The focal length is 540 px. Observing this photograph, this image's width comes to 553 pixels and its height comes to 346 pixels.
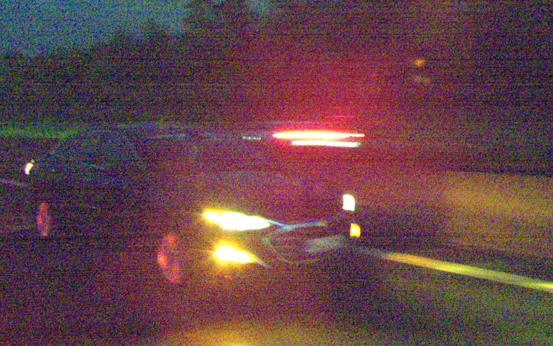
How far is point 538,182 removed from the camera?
232 inches

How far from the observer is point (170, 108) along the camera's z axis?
5534 cm

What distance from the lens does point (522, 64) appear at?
91.1ft

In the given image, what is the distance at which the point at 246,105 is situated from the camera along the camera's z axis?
44126 millimetres

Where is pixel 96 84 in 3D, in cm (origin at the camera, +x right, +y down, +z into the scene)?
(-2050, -1002, 6344)

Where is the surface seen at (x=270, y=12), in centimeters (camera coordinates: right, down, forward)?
(-60, -1510, 5134)

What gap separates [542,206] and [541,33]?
23793mm

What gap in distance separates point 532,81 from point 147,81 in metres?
42.2

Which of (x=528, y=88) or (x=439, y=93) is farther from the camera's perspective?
(x=439, y=93)

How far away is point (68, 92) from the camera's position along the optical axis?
7401 centimetres

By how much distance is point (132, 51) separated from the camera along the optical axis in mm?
64320

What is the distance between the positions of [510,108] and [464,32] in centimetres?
492

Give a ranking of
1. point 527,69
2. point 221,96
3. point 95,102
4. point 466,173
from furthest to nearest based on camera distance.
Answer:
point 95,102, point 221,96, point 527,69, point 466,173

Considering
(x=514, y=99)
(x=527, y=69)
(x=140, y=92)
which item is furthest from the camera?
(x=140, y=92)

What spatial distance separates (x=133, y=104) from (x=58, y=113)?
24.1m

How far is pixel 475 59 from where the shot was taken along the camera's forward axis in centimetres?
3019

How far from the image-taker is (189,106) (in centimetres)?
5103

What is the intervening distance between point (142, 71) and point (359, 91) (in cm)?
3217

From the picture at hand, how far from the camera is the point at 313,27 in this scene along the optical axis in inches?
1482

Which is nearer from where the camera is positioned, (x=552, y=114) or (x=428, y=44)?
(x=552, y=114)

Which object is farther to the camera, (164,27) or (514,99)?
(164,27)

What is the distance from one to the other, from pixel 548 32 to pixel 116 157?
24.6m

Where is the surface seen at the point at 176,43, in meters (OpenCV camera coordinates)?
(-11.24, -14.33, 61.33)
